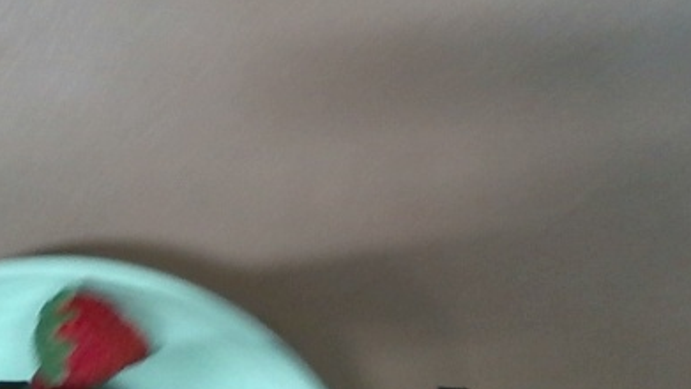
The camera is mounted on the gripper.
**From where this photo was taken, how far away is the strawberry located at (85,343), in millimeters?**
211 mm.

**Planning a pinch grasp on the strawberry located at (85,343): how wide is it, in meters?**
0.028 m.

